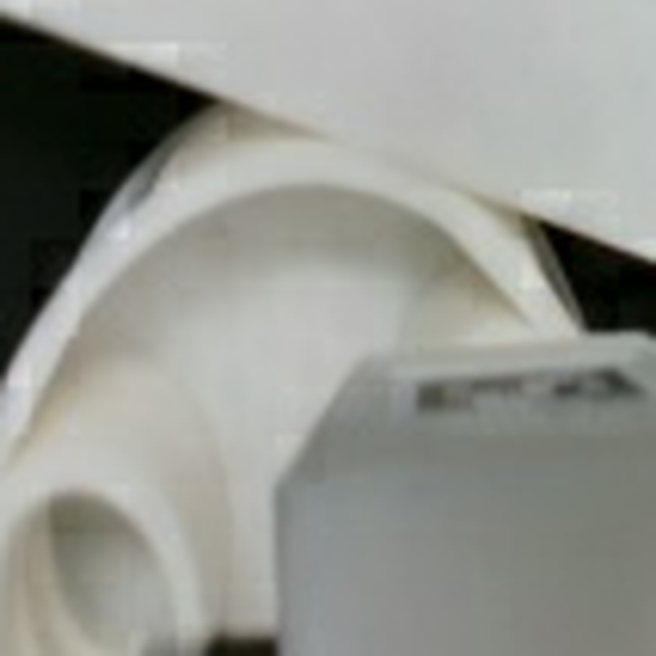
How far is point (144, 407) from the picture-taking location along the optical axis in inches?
5.81

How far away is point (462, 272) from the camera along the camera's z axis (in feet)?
0.463

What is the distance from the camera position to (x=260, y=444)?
154 mm

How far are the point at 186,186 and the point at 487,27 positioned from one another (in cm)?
4.0

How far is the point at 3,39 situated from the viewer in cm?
15.2

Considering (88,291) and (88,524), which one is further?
(88,524)

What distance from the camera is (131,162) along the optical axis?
0.155 metres

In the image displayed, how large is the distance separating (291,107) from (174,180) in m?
0.016

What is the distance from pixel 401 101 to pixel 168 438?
4.9 cm

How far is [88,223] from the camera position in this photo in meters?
0.157

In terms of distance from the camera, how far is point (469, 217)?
125 mm

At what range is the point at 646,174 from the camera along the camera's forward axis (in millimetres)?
121

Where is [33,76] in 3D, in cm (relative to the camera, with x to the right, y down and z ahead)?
(-4.4, -2.2, 15.3)

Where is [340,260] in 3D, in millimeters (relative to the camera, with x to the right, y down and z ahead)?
(2, -6, 147)

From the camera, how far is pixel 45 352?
0.132 m

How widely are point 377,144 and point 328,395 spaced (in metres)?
0.036

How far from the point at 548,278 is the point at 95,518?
72 millimetres

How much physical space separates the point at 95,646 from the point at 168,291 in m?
0.036

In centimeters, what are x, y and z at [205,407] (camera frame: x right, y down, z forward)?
(-1.8, 0.7, 15.3)

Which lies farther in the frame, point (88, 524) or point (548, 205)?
point (88, 524)
